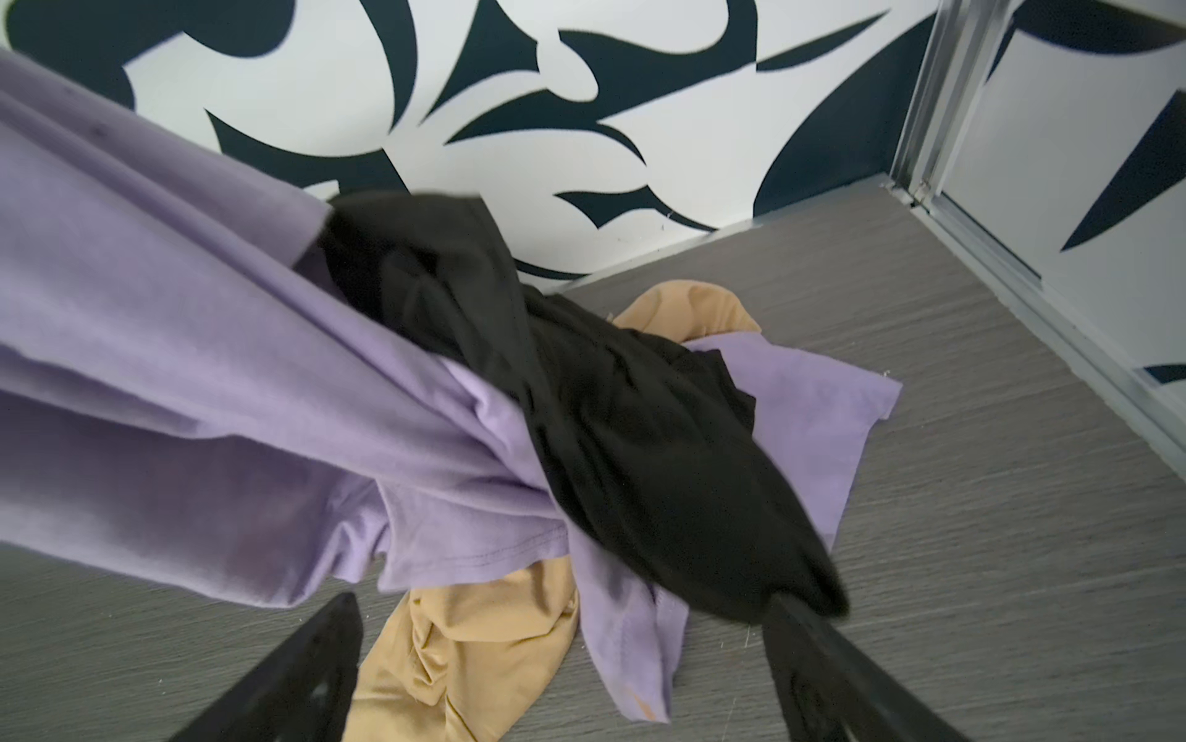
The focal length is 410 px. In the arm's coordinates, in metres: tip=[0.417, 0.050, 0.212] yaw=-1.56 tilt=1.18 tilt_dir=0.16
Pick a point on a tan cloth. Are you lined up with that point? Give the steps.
Tan cloth: pixel (681, 310)
Spot straight below the gripper: (681, 684)
Offset right in the picture ≈ 0.047 m
Offset up in the picture ≈ 0.228 m
Picture right, in the arm's axes = (cos(yaw), sin(yaw)) = (cos(-1.56), sin(-1.56)) = (0.011, -1.000)
Picture up, in the arm's axes = (-sin(yaw), cos(yaw)) = (1.000, 0.011)
Move = offset right · picture right + offset up · picture up = 0.047 · (0.011, -1.000) + 0.228 · (1.000, 0.011) = (0.229, -0.044) m
New position = tip + move = (0.417, 0.050) + (0.229, -0.044) = (0.646, 0.006) m
Distance to move = √(0.229² + (-0.044)²) = 0.233 m
Lined up (within 0.02 m)? 0.233 ≥ 0.02, so no
